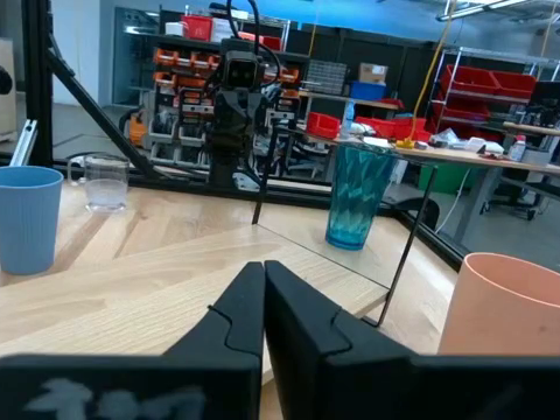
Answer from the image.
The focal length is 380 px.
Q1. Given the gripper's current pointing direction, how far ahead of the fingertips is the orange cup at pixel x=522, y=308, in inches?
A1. 4 in

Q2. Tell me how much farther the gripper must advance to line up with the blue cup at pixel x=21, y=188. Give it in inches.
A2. 10 in

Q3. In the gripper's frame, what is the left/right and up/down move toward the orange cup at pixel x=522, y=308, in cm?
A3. Right 18 cm; down 8 cm

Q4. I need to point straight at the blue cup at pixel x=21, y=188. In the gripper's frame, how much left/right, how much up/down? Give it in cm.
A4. Left 21 cm; down 5 cm

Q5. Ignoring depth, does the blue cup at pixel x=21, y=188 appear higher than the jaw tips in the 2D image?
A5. Yes

